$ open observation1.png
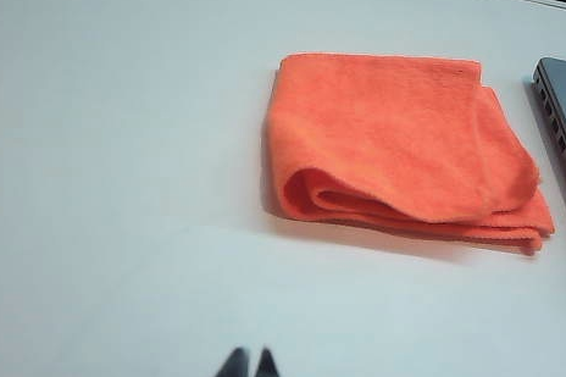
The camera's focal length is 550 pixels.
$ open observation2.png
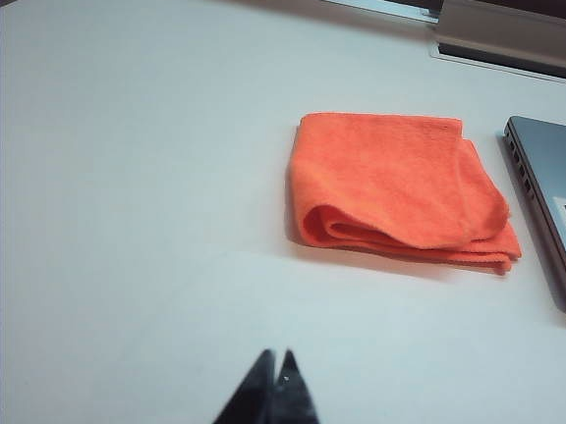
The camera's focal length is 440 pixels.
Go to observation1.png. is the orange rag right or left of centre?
right
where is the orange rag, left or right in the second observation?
right
